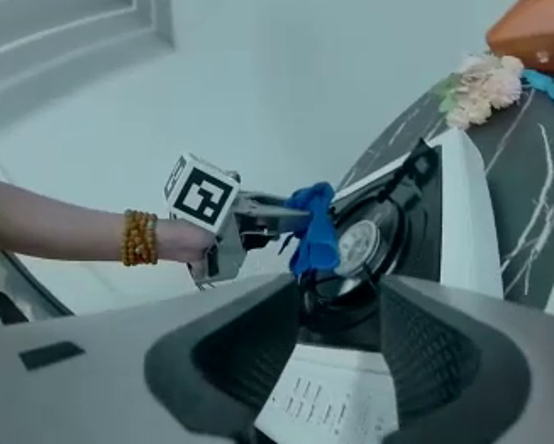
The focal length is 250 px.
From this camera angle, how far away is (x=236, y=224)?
1.040 feet

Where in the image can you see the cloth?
(314,227)

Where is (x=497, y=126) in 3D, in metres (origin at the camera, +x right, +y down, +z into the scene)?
(0.315, -0.125, 0.263)

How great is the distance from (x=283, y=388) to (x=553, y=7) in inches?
23.66

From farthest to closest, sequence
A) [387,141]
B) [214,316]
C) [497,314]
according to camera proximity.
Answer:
[387,141], [214,316], [497,314]

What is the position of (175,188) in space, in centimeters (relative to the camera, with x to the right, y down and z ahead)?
(-11.2, -3.3, 28.2)

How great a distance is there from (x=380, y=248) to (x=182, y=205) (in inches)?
8.35

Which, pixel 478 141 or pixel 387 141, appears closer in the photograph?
pixel 478 141

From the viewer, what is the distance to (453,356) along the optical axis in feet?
0.20

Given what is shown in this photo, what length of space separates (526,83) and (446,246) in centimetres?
33.5

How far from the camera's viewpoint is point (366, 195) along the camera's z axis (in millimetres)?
307

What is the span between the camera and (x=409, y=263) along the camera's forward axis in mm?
195

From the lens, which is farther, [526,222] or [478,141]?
[478,141]

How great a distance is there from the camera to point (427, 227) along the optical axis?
194mm

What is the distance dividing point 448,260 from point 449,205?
53mm

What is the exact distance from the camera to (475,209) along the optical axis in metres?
0.17

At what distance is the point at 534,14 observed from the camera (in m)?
0.18

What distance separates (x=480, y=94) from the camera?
26.6cm
